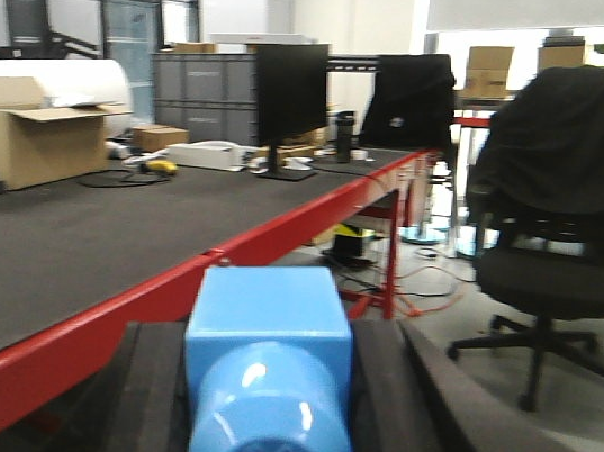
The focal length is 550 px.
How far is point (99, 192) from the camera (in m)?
1.584
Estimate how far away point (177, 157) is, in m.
2.126
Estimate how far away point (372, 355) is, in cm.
9.9
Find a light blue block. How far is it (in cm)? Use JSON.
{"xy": [268, 303], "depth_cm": 10.9}
